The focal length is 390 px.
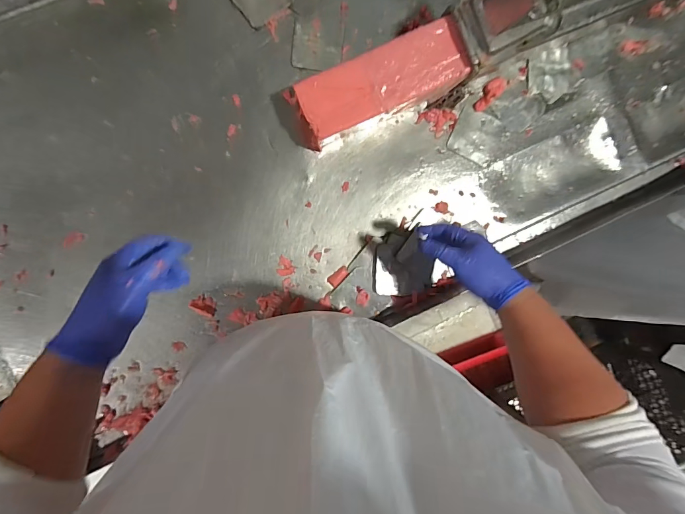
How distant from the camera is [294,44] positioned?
64.0 centimetres

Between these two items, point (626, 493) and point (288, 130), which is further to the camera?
point (288, 130)

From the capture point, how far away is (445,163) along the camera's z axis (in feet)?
2.201

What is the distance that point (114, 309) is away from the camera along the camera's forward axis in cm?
39.4

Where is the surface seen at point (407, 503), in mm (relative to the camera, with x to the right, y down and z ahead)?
(35, 131, 213)

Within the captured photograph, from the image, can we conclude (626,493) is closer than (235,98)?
Yes

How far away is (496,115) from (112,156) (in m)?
0.645

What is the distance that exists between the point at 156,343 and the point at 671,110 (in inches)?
39.38

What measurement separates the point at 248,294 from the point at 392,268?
0.798 ft

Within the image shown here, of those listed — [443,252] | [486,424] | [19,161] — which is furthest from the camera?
[19,161]

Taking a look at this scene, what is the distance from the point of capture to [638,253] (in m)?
0.710

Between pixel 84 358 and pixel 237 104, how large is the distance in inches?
16.92

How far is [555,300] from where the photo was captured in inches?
35.79

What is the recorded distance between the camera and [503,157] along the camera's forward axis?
26.61 inches

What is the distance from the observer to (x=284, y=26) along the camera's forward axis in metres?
0.633

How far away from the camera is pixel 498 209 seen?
68.5 centimetres

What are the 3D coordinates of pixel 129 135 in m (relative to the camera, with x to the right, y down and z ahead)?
(-0.342, -0.197, 0.631)

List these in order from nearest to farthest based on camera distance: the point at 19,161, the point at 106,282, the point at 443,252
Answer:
the point at 106,282
the point at 443,252
the point at 19,161

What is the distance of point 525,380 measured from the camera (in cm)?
43.0

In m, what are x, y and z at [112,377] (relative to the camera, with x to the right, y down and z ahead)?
(-0.366, 0.191, 0.643)

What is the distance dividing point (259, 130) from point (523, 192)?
0.474 meters

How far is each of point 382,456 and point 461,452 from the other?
4.8 cm

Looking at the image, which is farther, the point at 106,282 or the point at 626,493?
the point at 106,282
